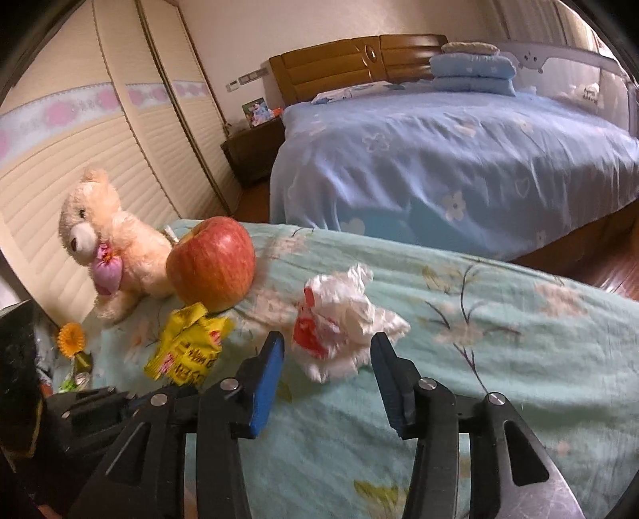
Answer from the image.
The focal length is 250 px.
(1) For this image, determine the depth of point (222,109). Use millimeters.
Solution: 1568
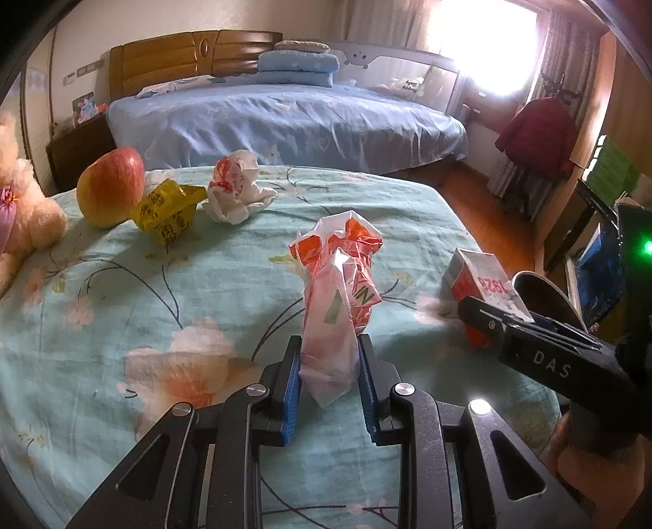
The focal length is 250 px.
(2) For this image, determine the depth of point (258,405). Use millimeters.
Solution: 70
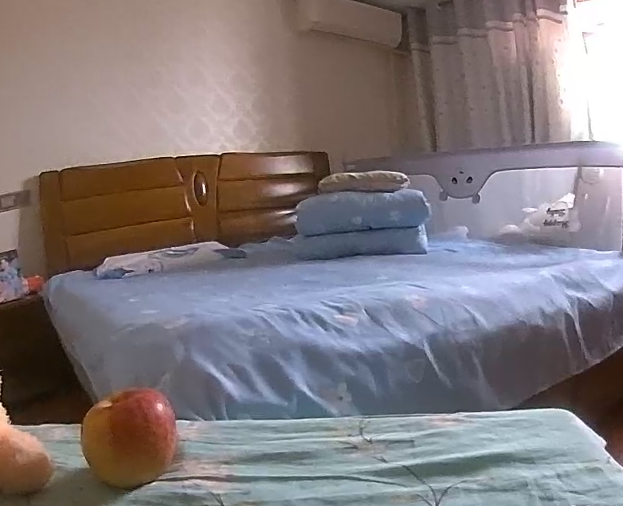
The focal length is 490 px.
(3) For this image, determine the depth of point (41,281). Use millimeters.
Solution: 1934
